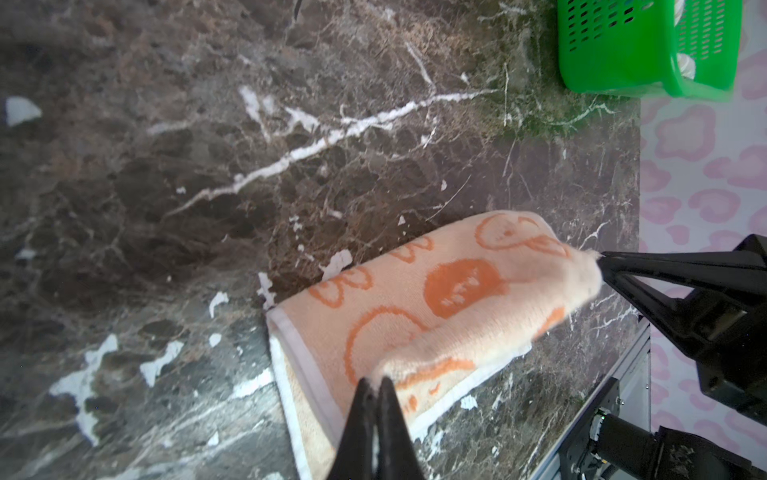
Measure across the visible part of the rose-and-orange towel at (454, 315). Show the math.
True span: about 22.2 cm
Opposite edges: (282, 400), (587, 251)
Apparent span = sqrt((587 - 282)^2 + (400 - 251)^2) = 339 px
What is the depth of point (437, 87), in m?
0.215
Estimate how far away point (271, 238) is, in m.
0.154
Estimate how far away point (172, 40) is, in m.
0.126
